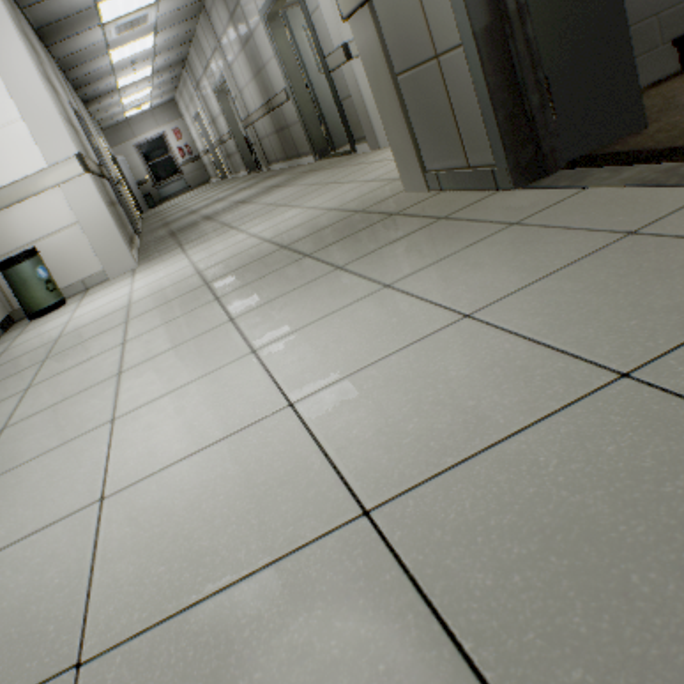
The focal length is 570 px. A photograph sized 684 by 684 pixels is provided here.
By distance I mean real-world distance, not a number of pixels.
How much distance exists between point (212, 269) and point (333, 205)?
101 cm

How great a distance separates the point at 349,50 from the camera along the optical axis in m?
6.01

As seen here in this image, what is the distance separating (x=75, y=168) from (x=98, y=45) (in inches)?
261

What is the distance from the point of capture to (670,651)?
589 millimetres

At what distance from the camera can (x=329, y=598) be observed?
785 millimetres

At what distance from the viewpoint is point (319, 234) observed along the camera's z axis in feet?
10.7

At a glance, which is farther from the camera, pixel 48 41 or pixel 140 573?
pixel 48 41

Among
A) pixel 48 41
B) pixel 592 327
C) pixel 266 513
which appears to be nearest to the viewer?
pixel 266 513

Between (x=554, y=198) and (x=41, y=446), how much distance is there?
6.47 ft

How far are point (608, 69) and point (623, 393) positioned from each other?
1.95 m

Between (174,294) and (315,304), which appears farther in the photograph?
(174,294)

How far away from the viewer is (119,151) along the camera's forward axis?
20962 mm

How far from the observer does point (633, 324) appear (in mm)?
1161

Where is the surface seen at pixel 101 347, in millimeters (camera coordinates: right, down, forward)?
(-1225, 29, 2747)

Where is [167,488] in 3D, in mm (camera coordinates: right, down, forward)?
(-392, 326, 1218)

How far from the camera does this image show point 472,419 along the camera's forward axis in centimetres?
106

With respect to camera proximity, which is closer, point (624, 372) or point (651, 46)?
point (624, 372)

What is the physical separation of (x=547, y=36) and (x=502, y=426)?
6.43ft

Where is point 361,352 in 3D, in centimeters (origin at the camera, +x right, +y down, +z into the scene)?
(4, 3, 151)

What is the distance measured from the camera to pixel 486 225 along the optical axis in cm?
214

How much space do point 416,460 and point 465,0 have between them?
6.29 feet

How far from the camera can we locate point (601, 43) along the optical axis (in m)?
2.38

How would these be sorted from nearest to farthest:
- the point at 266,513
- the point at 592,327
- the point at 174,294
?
the point at 266,513 → the point at 592,327 → the point at 174,294
